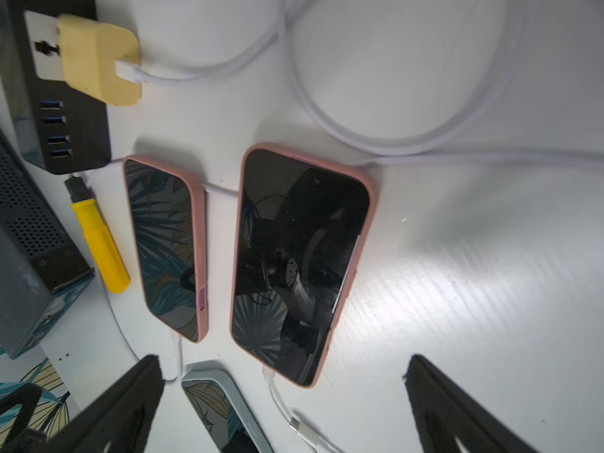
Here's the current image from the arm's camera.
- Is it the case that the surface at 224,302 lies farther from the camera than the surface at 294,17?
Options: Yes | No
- Yes
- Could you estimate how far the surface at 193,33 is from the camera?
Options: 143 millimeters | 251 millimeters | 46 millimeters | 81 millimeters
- 143 millimeters
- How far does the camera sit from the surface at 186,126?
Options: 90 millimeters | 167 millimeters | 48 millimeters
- 167 millimeters
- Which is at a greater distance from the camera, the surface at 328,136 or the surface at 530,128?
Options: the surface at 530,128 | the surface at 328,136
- the surface at 328,136
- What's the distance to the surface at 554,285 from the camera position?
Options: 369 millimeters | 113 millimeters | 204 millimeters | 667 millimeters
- 113 millimeters
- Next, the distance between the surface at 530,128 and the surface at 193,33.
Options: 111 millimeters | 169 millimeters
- 169 millimeters
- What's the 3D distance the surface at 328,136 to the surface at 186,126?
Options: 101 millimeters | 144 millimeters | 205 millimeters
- 101 millimeters
